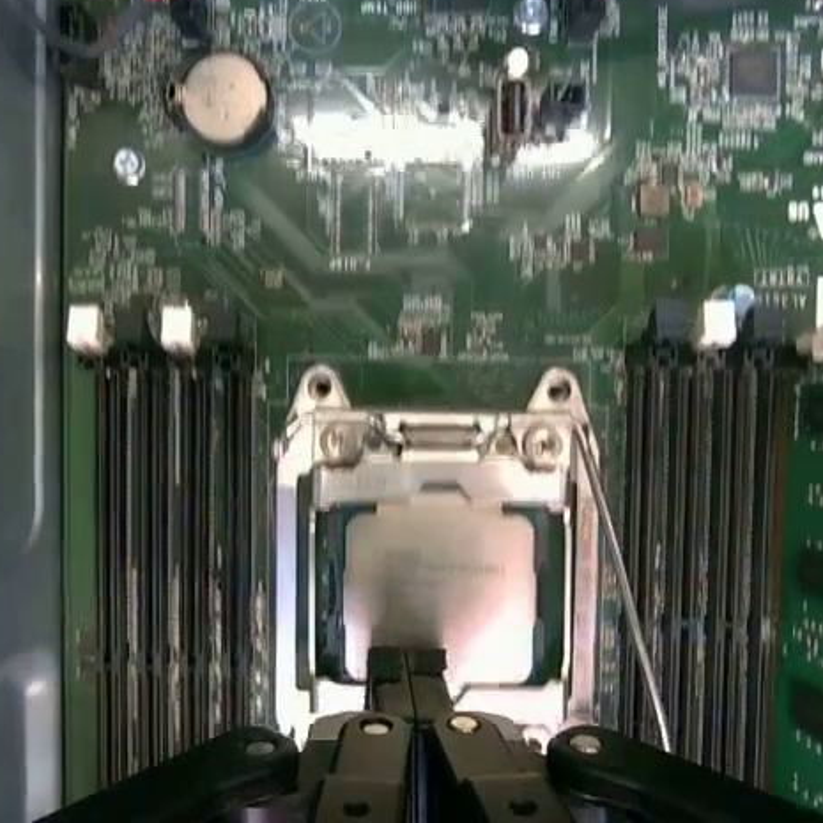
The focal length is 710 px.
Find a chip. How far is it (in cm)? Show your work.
Location: (754, 66)
Edge pixels: (754, 48), (754, 98)
Span in the image = 98 - 48 = 50 px
Actual span ≈ 1.1 cm
Depth = focal length × actual span / span in the image = 710 × 1.1 / 50 = 15.6 cm
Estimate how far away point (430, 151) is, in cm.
16.5
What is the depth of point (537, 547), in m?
0.16
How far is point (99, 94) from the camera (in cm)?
16.7
